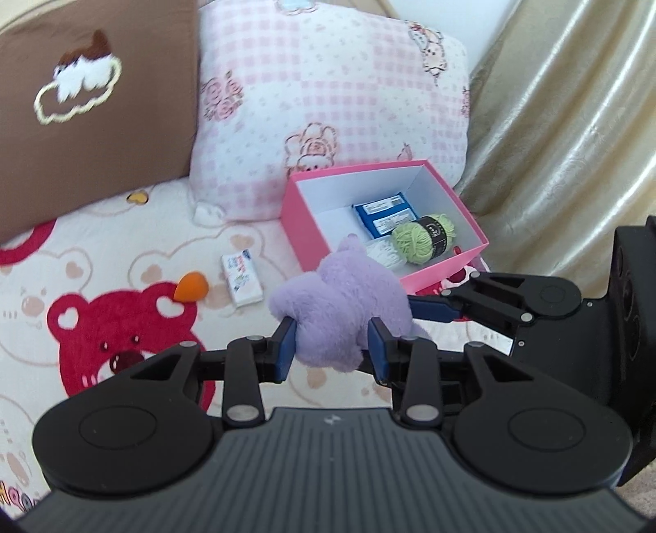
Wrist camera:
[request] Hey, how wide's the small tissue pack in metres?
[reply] 0.045
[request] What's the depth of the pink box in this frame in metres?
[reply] 0.418
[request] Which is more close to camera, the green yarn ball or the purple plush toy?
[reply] purple plush toy
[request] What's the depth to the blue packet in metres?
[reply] 0.570
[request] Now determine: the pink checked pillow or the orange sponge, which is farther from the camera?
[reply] pink checked pillow
